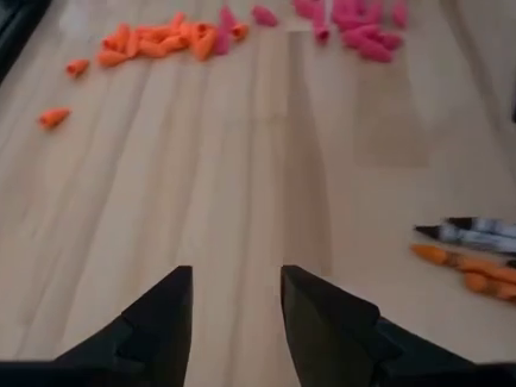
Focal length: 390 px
the orange crayon at 466,263 left or right of hand: right
the pink crayon at 266,18 lateral side vs the fingertips: right
end effector advance needed to reach the orange crayon at 466,263: 86 millimeters
TCP approach distance the pink crayon at 266,18: 288 millimeters
wrist-cam vertical offset from the tool axis to the pink crayon at 266,18: up: 106 millimeters
